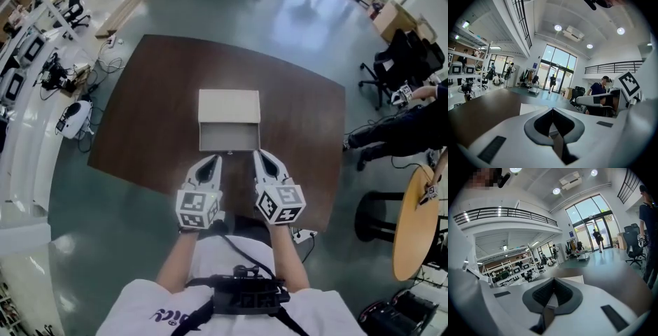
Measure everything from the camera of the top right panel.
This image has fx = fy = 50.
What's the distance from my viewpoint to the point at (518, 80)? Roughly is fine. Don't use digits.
Three hundred sixty-six centimetres.
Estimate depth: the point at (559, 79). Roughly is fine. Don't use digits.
Four hundred eighty centimetres.
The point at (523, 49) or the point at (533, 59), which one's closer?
The point at (523, 49).
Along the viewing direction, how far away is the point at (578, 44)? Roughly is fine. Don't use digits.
Four hundred twenty-nine centimetres.
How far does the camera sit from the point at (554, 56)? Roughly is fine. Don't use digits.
Four hundred forty-seven centimetres.
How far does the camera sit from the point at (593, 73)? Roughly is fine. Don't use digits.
Three hundred ninety-four centimetres.
